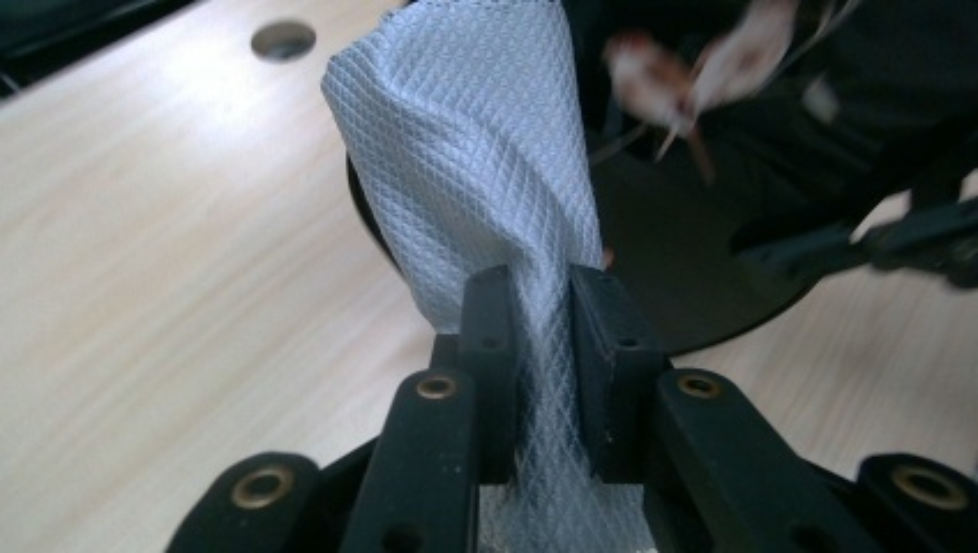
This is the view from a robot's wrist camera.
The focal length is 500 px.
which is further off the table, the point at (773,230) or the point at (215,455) The point at (773,230)
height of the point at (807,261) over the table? 10.7 centimeters
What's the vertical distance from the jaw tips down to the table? 16.0 centimeters
